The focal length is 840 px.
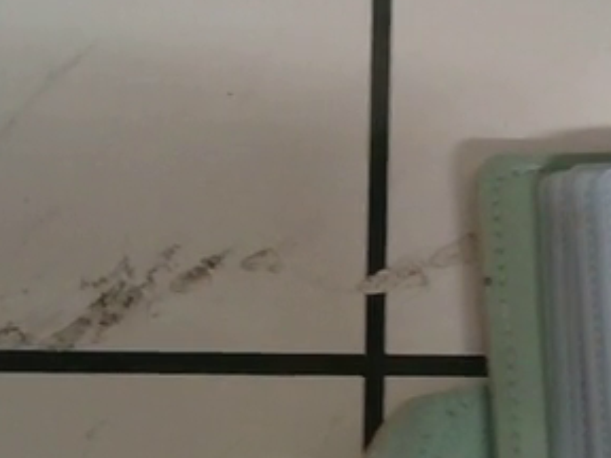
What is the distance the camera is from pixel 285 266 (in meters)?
0.15

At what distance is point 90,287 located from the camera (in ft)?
0.51

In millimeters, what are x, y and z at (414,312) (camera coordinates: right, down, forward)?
(20, 15, 153)

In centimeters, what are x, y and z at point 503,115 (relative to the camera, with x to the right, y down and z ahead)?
(3.7, -2.1, 15.5)

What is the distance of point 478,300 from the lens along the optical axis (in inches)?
5.99

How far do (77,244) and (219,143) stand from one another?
0.03 meters

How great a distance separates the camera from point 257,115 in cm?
15.7

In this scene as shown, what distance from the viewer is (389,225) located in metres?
0.15

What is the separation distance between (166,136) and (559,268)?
0.08 metres

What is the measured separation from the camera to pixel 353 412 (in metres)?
0.15

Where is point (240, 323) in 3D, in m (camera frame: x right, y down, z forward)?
(-0.011, 0.017, 0.154)

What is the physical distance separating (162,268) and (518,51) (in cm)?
7.7

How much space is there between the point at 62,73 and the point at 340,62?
0.165ft

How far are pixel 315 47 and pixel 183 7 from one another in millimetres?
25

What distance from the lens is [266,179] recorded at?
6.15 inches

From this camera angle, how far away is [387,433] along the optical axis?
0.15m

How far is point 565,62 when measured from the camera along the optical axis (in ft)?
0.51

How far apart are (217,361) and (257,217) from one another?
27mm
